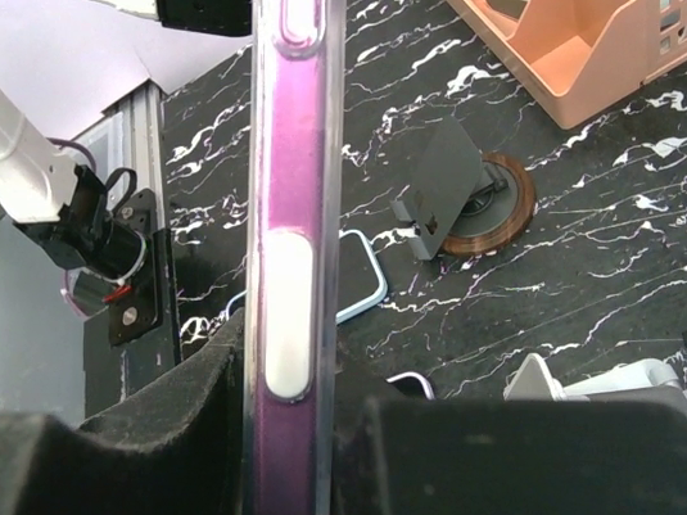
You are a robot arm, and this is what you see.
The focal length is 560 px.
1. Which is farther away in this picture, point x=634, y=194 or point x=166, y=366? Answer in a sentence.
In terms of distance to the camera, between point x=634, y=194 and point x=166, y=366 the larger belongs to point x=166, y=366.
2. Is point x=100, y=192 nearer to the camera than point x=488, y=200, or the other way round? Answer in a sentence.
Of point x=488, y=200 and point x=100, y=192, the shallower in depth is point x=488, y=200.
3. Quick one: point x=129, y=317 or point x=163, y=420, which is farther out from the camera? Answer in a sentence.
Between point x=163, y=420 and point x=129, y=317, the greater distance from the camera belongs to point x=129, y=317.
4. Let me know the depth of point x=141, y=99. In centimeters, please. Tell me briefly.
Point x=141, y=99 sits 79.6 cm from the camera.
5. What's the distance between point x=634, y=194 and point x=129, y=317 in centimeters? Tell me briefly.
Between point x=634, y=194 and point x=129, y=317, the distance is 48.9 cm.
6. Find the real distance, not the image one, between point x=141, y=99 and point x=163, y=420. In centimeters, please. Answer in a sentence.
In the real scene, point x=141, y=99 and point x=163, y=420 are separated by 81.3 cm, point to point.
